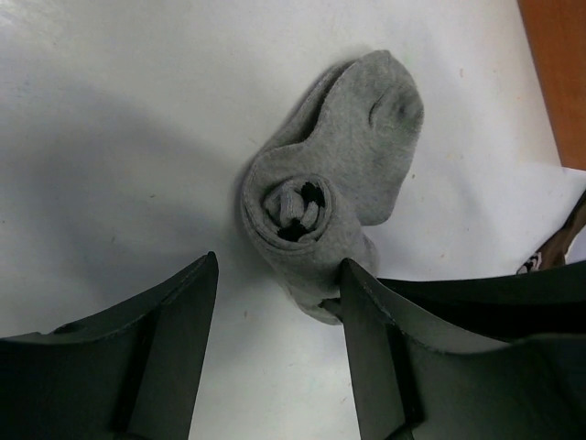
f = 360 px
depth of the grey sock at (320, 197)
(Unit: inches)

Close to 5.7 in.

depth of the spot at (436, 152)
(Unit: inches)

Close to 9.9 in.

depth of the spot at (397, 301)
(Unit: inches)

Close to 3.8 in.

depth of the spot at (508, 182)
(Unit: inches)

Close to 14.1 in.

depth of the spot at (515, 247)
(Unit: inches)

Close to 17.2 in.

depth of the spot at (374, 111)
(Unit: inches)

Close to 6.7 in.

